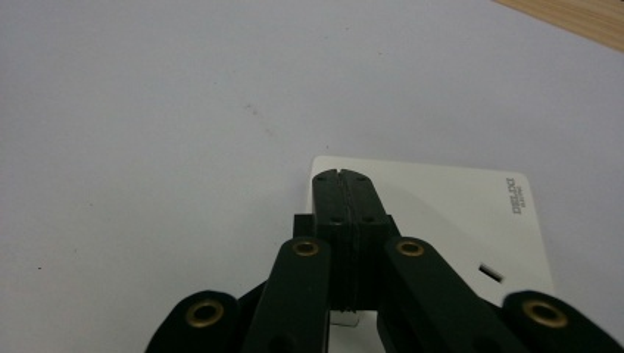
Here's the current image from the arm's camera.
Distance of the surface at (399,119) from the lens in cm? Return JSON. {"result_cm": 17.0}
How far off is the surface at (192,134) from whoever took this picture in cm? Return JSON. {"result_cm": 17.1}
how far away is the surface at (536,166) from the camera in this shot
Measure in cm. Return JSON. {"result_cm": 15.2}
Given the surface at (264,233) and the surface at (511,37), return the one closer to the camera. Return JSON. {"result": "surface at (264,233)"}
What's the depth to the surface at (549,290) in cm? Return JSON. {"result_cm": 10.1}
